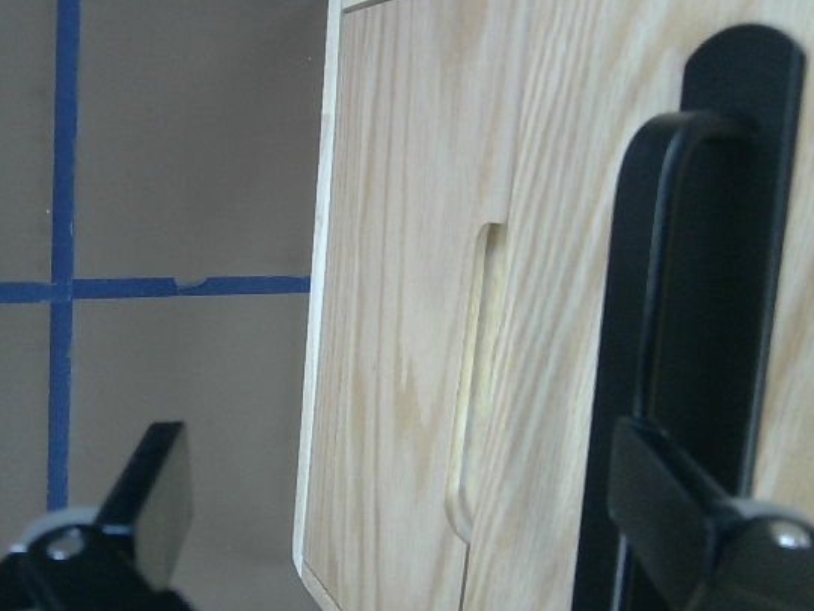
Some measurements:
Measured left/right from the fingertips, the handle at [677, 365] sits 6.4 cm right.
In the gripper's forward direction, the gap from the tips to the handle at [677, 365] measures 0.7 cm.
